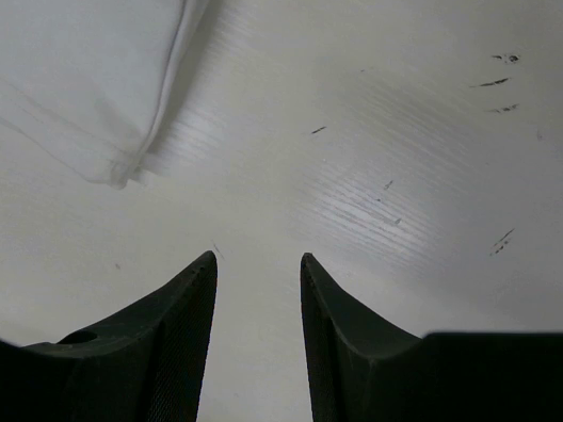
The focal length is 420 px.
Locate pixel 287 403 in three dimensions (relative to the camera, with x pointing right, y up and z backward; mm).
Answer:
(4, -150, -326)

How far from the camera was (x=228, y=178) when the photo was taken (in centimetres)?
22.6

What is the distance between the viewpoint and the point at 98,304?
295 mm

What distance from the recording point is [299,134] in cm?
20.9

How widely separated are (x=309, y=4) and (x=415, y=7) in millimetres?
44

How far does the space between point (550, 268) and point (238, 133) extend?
18.5cm

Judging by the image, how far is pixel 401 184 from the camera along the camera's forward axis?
216 millimetres

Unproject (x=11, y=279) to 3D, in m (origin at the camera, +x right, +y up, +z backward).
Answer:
(-0.193, -0.049, -0.293)

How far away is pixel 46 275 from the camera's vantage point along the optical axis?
28.6cm

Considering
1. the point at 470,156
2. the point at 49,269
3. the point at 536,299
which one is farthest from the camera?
the point at 49,269

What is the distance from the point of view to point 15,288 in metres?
0.30

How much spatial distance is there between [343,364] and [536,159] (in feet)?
0.61

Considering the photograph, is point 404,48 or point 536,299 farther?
point 536,299

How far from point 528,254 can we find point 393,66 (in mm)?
129

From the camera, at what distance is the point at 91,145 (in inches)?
8.90

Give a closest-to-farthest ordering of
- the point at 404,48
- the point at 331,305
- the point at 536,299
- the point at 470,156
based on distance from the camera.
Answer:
1. the point at 331,305
2. the point at 404,48
3. the point at 470,156
4. the point at 536,299

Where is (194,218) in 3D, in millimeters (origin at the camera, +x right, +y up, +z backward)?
(-51, -5, -244)

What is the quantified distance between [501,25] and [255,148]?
0.399 ft

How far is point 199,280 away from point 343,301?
0.04 m

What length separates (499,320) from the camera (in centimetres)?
25.5

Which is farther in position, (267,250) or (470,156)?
(267,250)

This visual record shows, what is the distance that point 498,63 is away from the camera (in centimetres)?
18.0

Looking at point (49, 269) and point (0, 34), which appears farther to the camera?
point (49, 269)
